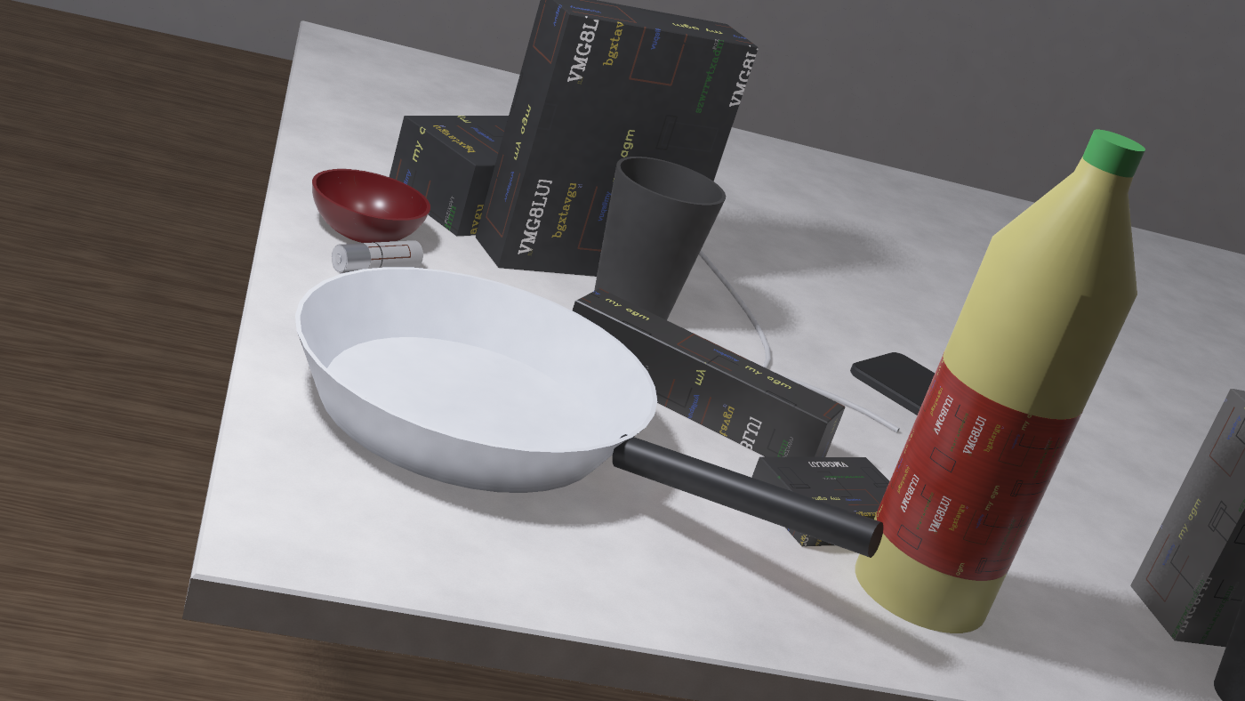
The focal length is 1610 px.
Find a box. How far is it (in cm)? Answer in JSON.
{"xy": [718, 383], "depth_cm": 113.2}
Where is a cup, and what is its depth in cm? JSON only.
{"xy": [654, 230], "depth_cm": 122.6}
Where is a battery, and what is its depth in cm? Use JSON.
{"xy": [376, 255], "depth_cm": 120.6}
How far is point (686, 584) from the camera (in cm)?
95.2
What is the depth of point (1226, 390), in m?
1.543
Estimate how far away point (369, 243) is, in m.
1.210
